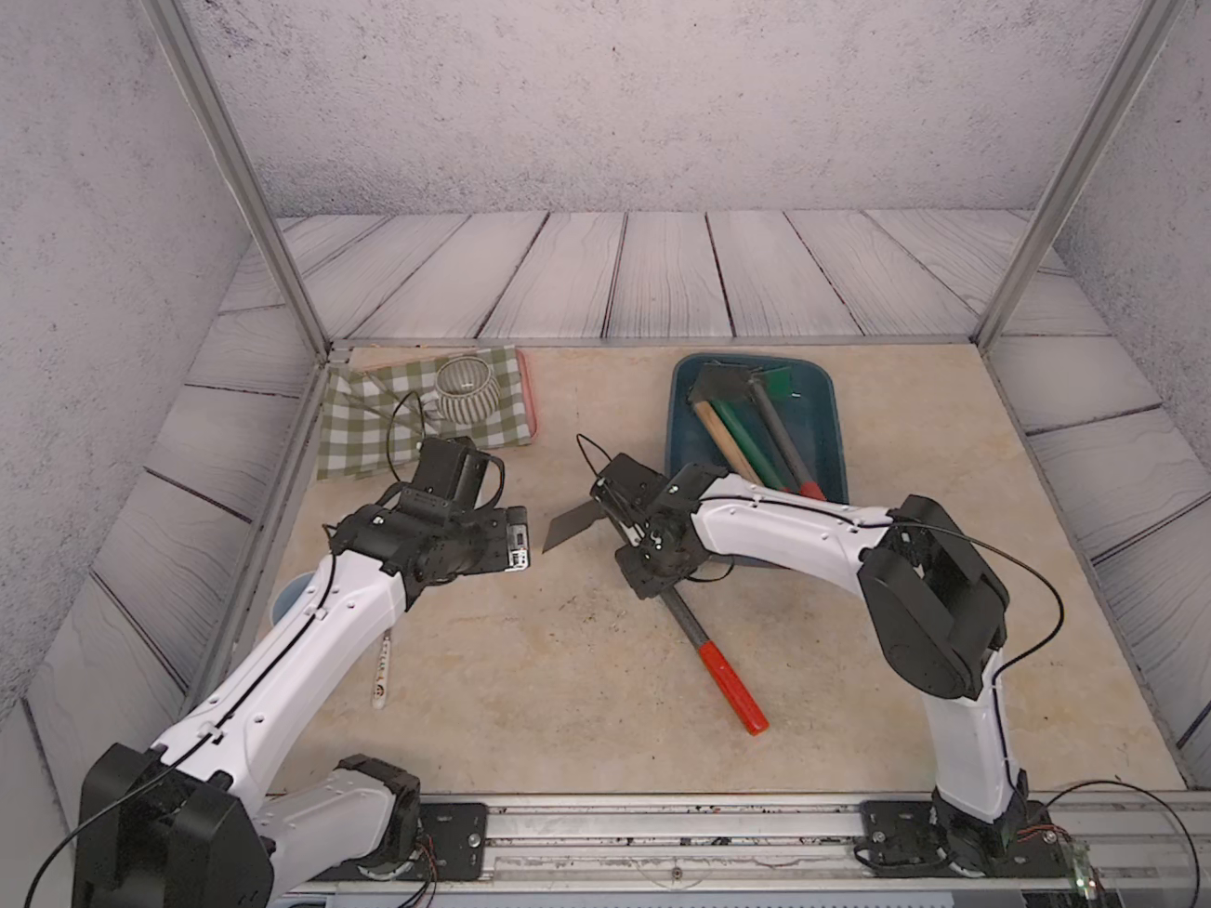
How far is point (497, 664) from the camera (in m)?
0.880
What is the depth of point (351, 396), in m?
1.136
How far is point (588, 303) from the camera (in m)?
1.211
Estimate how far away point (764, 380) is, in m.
1.111
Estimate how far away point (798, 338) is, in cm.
126.5
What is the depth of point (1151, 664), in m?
0.891
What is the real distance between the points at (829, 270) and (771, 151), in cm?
25.5
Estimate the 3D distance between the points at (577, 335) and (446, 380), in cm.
26.1
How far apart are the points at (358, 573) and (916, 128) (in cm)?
91.2
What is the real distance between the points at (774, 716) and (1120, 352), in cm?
66.6
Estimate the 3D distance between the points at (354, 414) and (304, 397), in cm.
16.3
